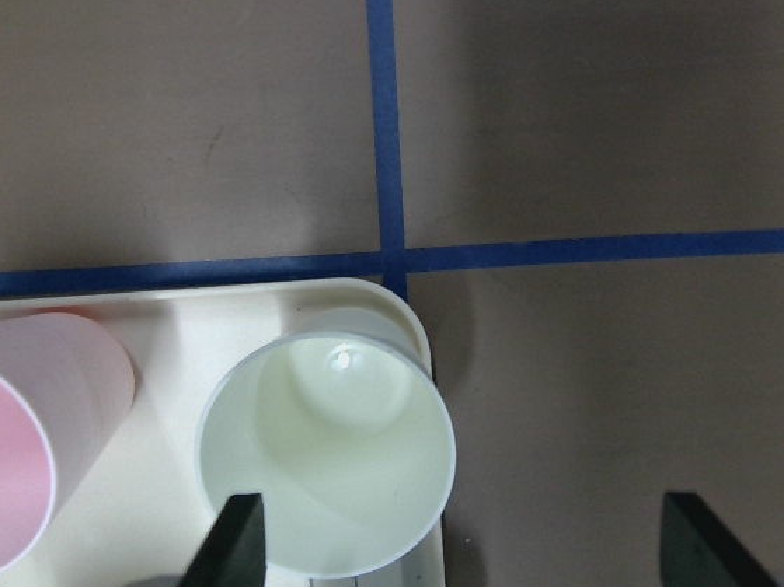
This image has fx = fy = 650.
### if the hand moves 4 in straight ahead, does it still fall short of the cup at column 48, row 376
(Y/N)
N

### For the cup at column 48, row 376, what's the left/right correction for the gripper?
Probably 0.129 m to the left.

